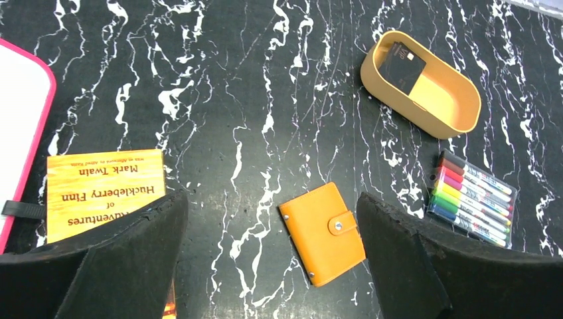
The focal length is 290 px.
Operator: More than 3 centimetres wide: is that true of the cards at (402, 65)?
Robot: yes
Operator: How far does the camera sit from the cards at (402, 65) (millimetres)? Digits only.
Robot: 425
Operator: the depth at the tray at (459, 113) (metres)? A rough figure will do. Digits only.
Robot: 0.46
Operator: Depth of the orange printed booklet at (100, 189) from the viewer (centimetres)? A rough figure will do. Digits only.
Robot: 29
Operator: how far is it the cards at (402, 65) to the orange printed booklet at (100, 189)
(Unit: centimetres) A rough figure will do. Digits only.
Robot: 43
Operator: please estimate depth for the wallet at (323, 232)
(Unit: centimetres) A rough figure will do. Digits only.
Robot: 34
